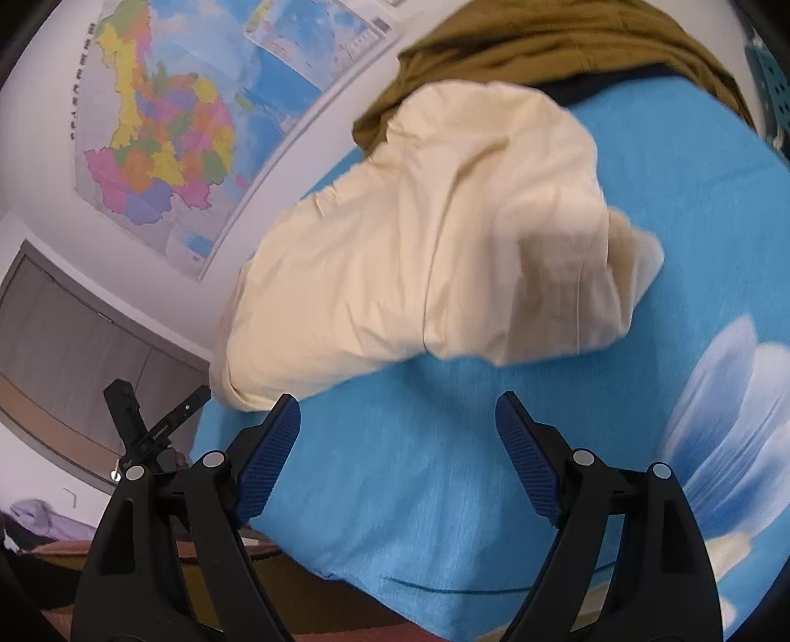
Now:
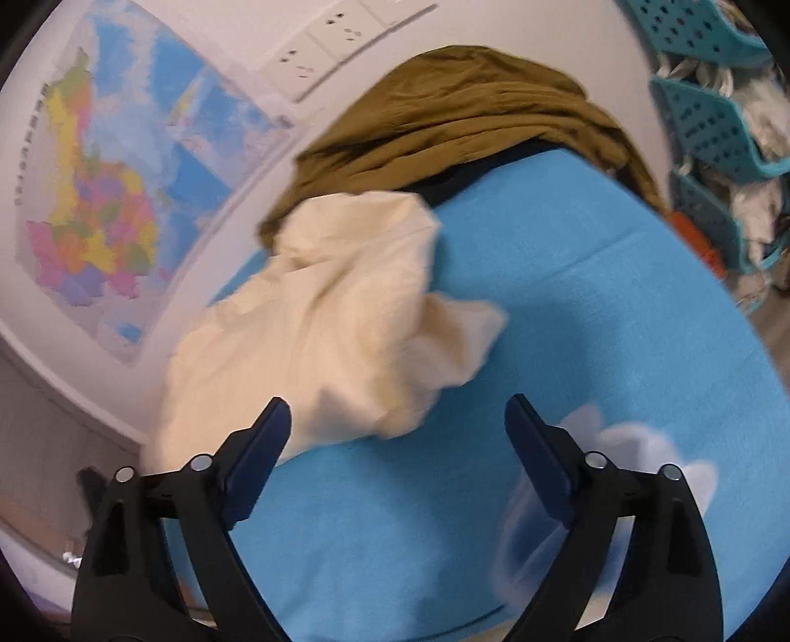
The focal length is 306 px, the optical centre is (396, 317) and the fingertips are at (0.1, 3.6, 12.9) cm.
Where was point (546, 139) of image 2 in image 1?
[669, 66]
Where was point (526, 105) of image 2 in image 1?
[649, 29]
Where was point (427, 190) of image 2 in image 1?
[553, 93]
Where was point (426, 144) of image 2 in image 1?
[551, 48]
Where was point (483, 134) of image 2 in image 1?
[609, 48]
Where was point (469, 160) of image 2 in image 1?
[597, 70]
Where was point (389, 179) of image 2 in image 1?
[514, 75]
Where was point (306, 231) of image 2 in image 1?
[426, 116]
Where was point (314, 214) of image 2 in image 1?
[435, 98]
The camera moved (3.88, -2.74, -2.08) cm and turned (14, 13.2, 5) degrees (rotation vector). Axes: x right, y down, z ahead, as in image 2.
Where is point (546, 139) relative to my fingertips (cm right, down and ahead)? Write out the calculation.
Same point in image 1: (669, 66)
Lens distortion: too large to triangulate
Depth ≈ 20.8 cm
Right of the camera ≈ 13.0 cm
Down from the camera ≈ -15.5 cm
From the fingertips = (right, down, depth) − fingertips = (13.0, -15.5, 20.8) − (0.1, 3.6, 12.9) = (12.9, -19.1, 7.9) cm
Would the fingertips close on that exact spot? no
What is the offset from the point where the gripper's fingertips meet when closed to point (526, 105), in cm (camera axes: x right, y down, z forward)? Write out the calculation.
Same point in image 1: (649, 29)
Lens distortion: too large to triangulate
Depth ≈ 20.6 cm
Right of the camera ≈ 11.6 cm
Down from the camera ≈ -19.0 cm
From the fingertips = (right, down, depth) − fingertips = (11.6, -19.0, 20.6) − (0.1, 3.6, 12.9) = (11.5, -22.6, 7.7) cm
Would the fingertips close on that exact spot? no
